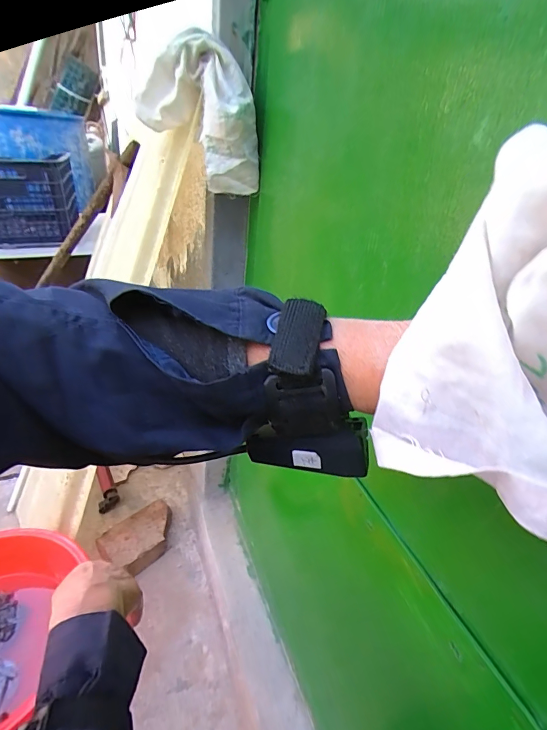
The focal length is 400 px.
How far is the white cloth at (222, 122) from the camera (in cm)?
55.5
